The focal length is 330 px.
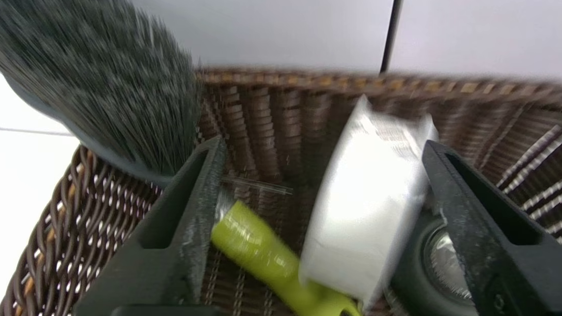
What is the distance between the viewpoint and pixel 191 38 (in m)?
0.204

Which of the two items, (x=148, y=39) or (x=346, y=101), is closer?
(x=148, y=39)

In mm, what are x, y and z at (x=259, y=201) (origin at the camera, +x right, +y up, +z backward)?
(-16, -35, -262)

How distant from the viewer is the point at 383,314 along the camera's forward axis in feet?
0.689

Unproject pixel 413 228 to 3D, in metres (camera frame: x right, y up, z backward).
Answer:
(0.075, -0.039, -0.180)

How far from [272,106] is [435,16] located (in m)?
0.106

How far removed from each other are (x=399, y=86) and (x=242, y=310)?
177 millimetres

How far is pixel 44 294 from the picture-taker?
6.26 inches

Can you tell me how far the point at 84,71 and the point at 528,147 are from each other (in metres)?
0.245

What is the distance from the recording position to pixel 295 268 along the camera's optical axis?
0.662ft

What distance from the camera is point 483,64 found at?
0.582 feet

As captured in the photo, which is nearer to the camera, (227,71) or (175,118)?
(175,118)

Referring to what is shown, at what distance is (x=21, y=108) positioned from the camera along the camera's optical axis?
314mm

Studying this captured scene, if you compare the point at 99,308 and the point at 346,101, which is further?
the point at 346,101

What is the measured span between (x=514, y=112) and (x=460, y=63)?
4.4cm

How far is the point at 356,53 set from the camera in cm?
18.8

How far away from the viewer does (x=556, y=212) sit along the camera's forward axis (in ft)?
0.606

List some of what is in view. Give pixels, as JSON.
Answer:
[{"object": "white spool", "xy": [364, 217]}, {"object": "black-rimmed glass cup", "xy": [440, 263]}]
